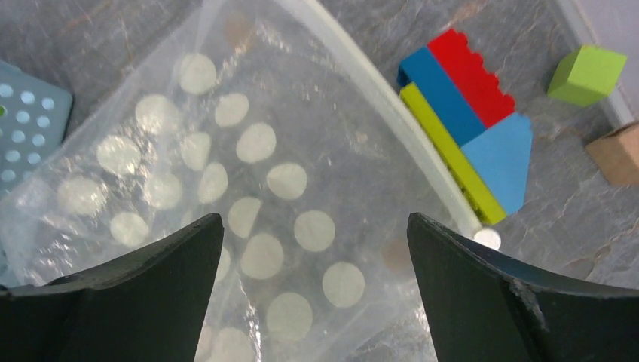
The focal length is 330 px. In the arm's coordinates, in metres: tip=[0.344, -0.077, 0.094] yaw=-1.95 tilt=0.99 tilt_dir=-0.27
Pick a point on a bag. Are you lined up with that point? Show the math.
Bag: at (264, 173)
Spot straight below the gripper: (335, 217)
Offset right in the image ≈ -0.053 m
Offset up in the image ≈ 0.032 m
Image right, in the arm's axes = (cos(yaw), sin(yaw)) = (cos(-1.95), sin(-1.95)) = (-0.370, -0.929)
Image up, in the arm's axes = (-sin(yaw), cos(yaw)) = (0.929, -0.370)
Move = offset right × image right + offset up × image up = -0.053 × (-0.370, -0.929) + 0.032 × (0.929, -0.370) = (0.049, 0.037) m
New position = tip + move = (0.344, -0.077) + (0.049, 0.037) = (0.393, -0.040) m
Distance to move = √(0.049² + 0.037²) = 0.061 m
Lined up (within 0.02 m)? 0.061 ≥ 0.02, so no
